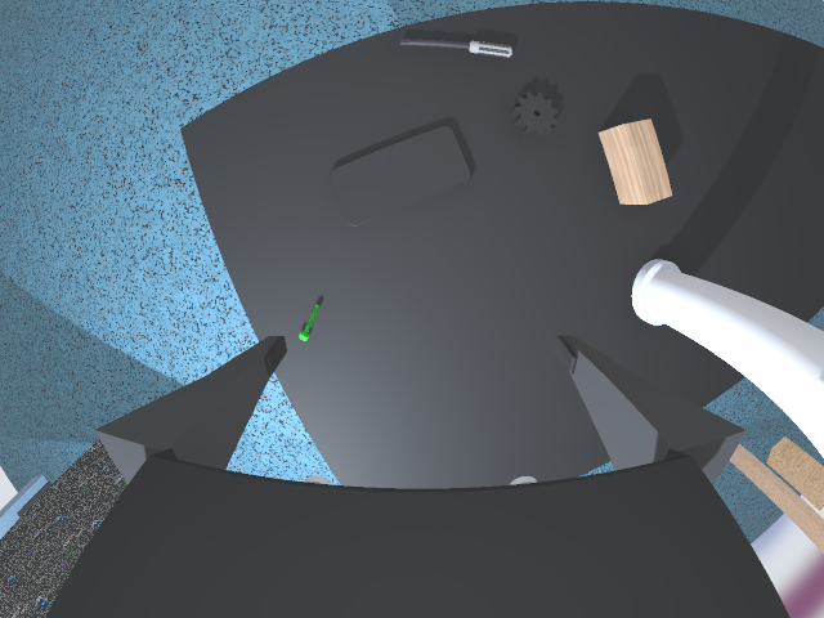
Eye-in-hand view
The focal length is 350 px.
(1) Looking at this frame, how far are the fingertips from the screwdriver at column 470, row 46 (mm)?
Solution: 357mm
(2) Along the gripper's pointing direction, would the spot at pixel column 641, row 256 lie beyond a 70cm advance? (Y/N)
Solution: N
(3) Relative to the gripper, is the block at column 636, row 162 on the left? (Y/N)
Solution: N
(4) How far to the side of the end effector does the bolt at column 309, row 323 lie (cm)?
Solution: left by 12.7cm
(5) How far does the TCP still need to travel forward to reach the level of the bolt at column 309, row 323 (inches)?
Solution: 9.2in
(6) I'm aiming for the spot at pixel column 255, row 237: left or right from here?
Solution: left
